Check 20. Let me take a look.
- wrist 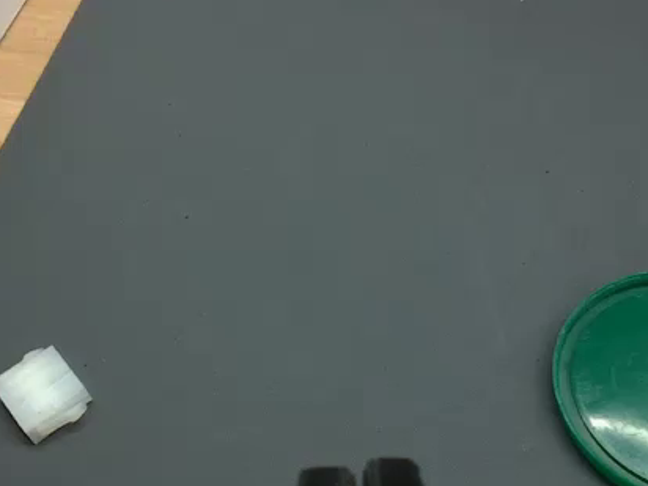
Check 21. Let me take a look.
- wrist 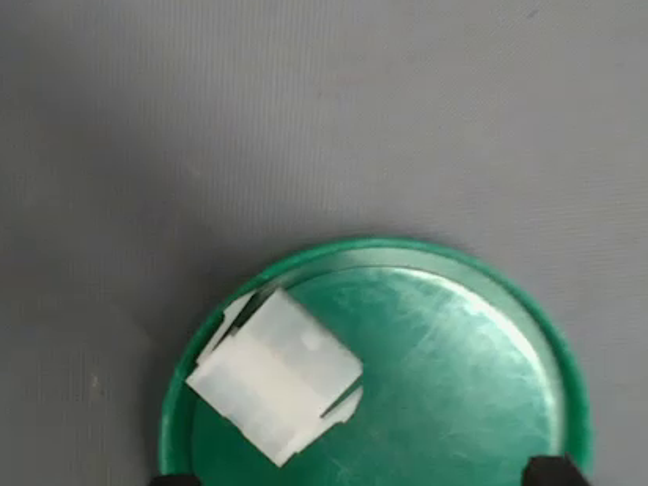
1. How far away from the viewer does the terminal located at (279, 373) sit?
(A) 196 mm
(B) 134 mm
(A) 196 mm
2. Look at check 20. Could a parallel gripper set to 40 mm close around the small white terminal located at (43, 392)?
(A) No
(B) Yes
(B) Yes
